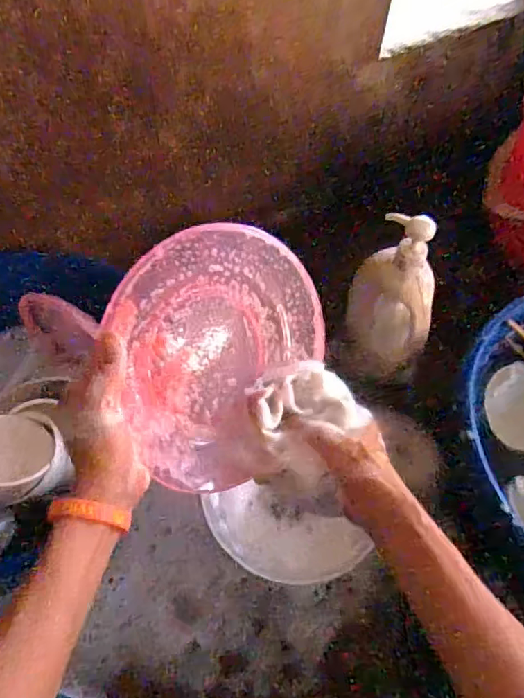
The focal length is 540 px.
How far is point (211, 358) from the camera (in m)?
0.447
